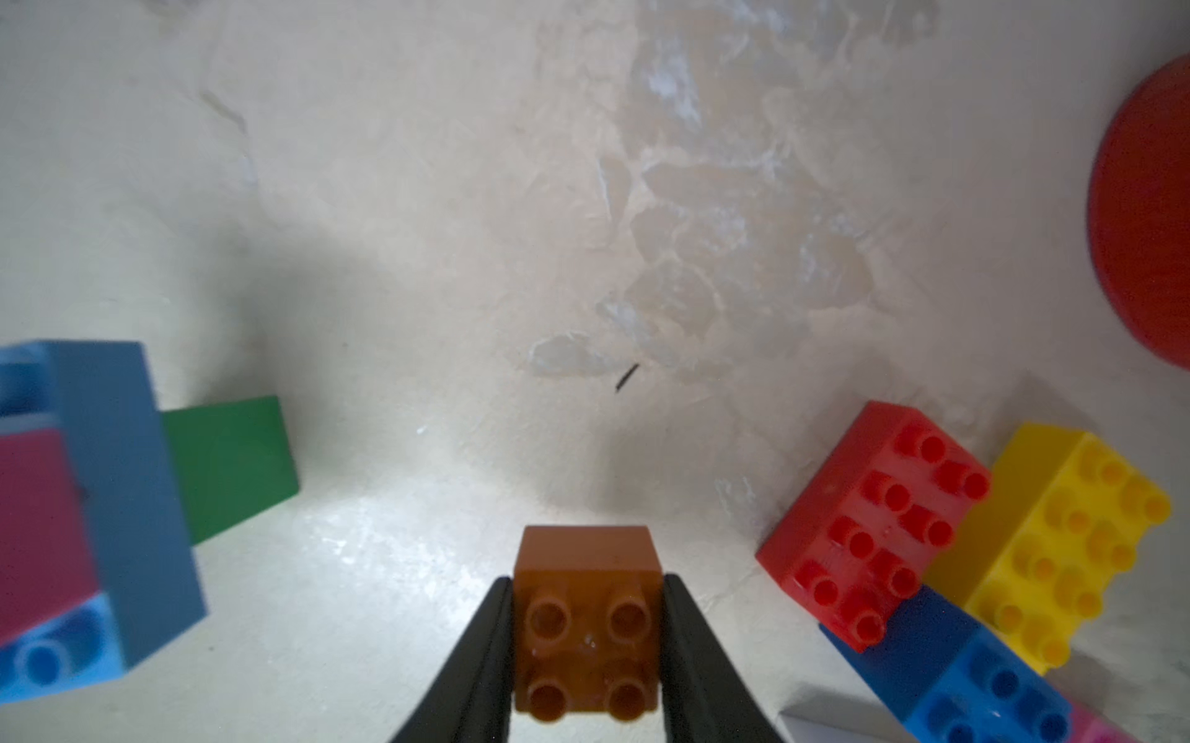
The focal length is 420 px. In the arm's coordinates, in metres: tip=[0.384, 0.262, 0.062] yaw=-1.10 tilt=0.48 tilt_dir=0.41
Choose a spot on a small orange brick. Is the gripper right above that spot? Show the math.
Small orange brick: at (587, 636)
Going straight down, the gripper lands at: (591, 606)
Error right in the picture ≈ -0.001 m
Error up in the picture ≈ 0.000 m
Picture right, in the arm's axes = (cos(yaw), sin(yaw)) = (cos(-1.10), sin(-1.10)) = (0.454, -0.891)
Picture up, in the arm's axes = (-sin(yaw), cos(yaw)) = (0.891, 0.454)
Move = error right × picture right + error up × picture up = -0.001 × (0.454, -0.891) + 0.000 × (0.891, 0.454) = (0.000, 0.001) m
Target = tip + move = (0.384, 0.262) + (0.000, 0.001) = (0.384, 0.263) m
Length of the move = √(0.000² + 0.001²) = 0.001 m
Lined up (within 0.02 m)? 0.001 < 0.02, so yes
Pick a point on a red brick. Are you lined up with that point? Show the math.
Red brick: at (869, 515)
Going straight down, the gripper lands at: (591, 606)
Error right in the picture ≈ 0.085 m
Error up in the picture ≈ 0.011 m
Picture right, in the arm's axes = (cos(yaw), sin(yaw)) = (cos(-1.10), sin(-1.10)) = (0.454, -0.891)
Picture up, in the arm's axes = (-sin(yaw), cos(yaw)) = (0.891, 0.454)
Move = error right × picture right + error up × picture up = 0.085 × (0.454, -0.891) + 0.011 × (0.891, 0.454) = (0.048, -0.071) m
Target = tip + move = (0.384, 0.262) + (0.048, -0.071) = (0.432, 0.191) m
Length of the move = √(0.048² + (-0.071)²) = 0.086 m
Lined up (within 0.02 m)? 0.086 ≥ 0.02, so no
